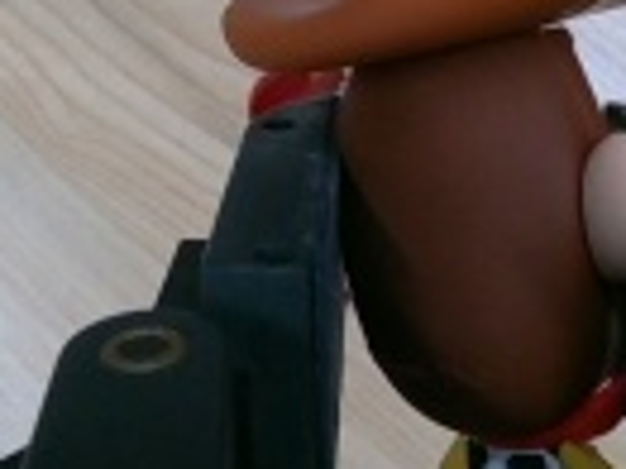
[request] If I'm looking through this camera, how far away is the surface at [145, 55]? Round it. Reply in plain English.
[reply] From the lens, the surface at [145, 55] is about 34 cm away.
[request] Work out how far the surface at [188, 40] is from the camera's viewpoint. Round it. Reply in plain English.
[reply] In this image, the depth of the surface at [188, 40] is roughly 34 cm.
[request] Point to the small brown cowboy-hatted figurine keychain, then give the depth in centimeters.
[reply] [475, 174], 9 cm
